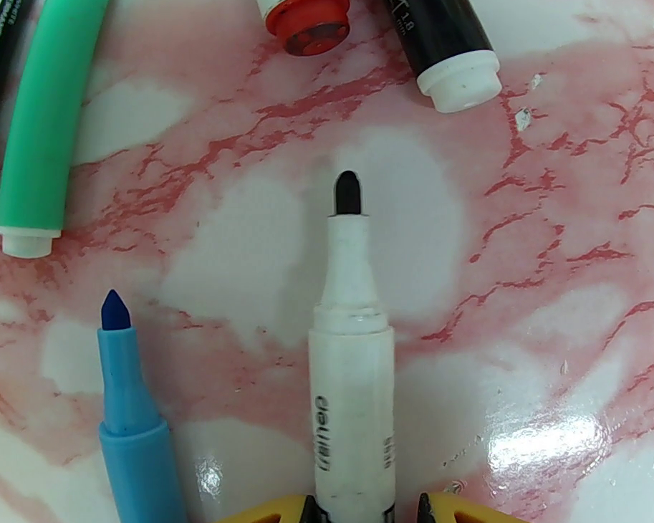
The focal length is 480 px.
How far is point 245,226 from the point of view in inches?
3.54

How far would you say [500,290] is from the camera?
3.49 inches

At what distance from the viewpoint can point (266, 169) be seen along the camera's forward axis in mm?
89

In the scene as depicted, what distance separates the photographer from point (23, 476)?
0.094 meters

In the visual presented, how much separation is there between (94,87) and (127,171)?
0.022 meters

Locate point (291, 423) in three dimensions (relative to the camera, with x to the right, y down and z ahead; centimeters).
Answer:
(-0.7, 3.1, 9.1)

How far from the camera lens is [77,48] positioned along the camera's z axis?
8.2cm

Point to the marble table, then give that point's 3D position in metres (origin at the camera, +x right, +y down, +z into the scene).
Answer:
(635,263), at (0.065, 0.000, 0.087)

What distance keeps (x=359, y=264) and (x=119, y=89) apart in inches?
2.47

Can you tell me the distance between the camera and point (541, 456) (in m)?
0.089

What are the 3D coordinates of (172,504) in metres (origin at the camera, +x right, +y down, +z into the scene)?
(-0.032, 0.048, 0.085)

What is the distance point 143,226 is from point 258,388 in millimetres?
39

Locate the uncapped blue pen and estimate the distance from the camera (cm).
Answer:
(131, 420), 8.2 cm

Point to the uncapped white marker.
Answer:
(353,364)

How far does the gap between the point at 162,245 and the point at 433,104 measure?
0.059 metres

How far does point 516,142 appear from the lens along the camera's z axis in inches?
3.44

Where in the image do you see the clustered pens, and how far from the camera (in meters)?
(56,83), 0.080 meters

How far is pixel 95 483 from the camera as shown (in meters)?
0.093
